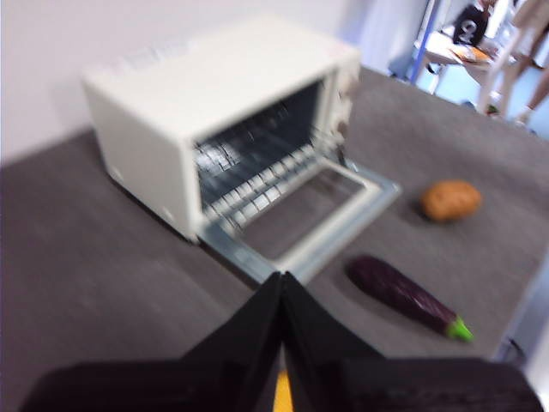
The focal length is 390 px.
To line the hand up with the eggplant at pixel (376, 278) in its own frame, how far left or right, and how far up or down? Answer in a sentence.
It's 0.125 m right and 0.199 m down in the gripper's frame.
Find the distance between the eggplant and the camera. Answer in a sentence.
From the viewpoint of this photo, the eggplant is 0.516 m away.
